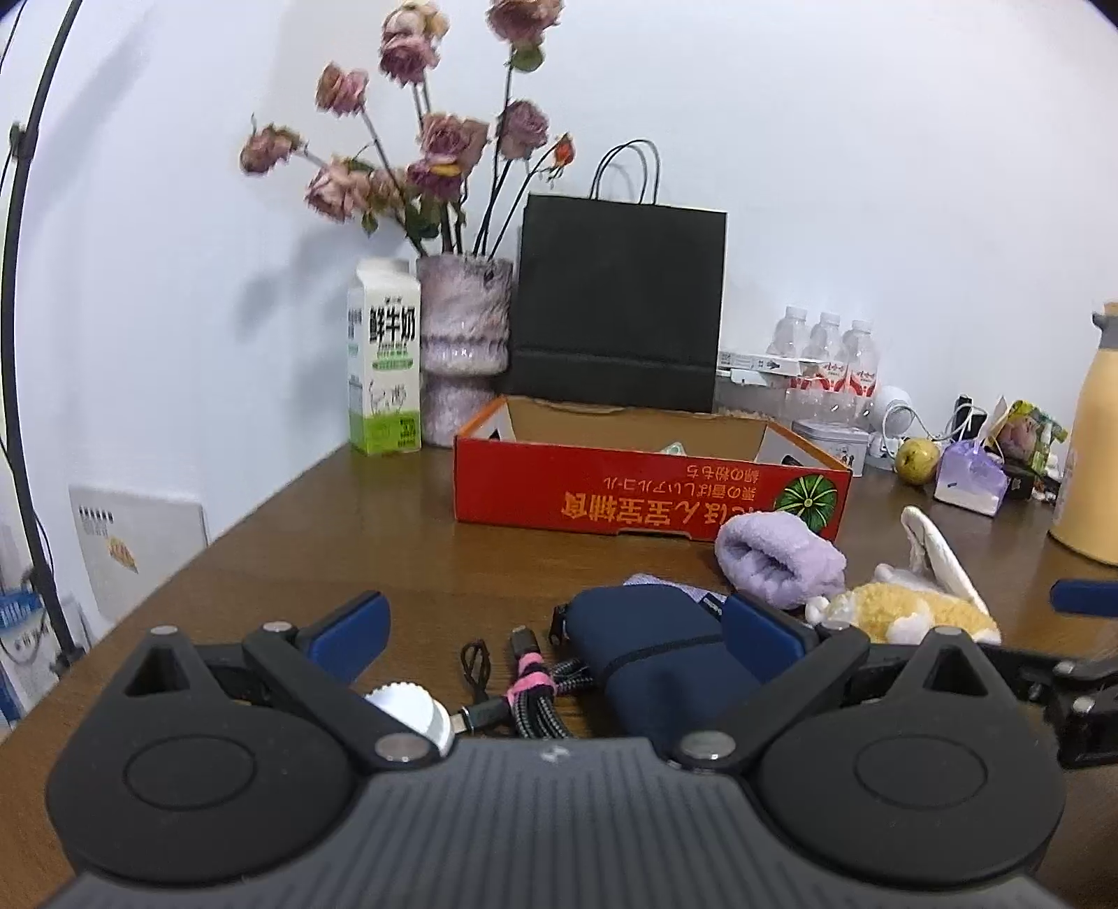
<question>the plush toy @ (x=926, y=594) vs the black paper bag @ (x=619, y=298), which is further away</question>
<answer>The black paper bag</answer>
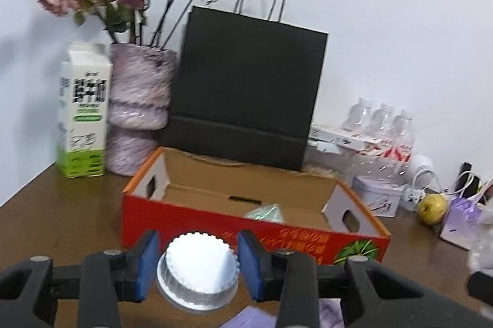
<question>the white cap @ (x=197, y=272) vs the black paper bag @ (x=245, y=87), which is further away</question>
<answer>The black paper bag</answer>
